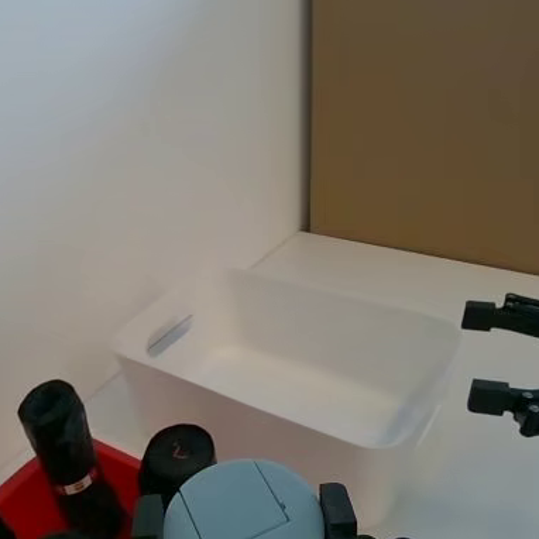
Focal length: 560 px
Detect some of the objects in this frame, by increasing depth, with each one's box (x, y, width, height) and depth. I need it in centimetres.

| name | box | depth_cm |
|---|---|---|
| black bottle | [138, 423, 78, 86] | 34.6 |
| white plastic bin | [114, 271, 346, 255] | 62.9 |

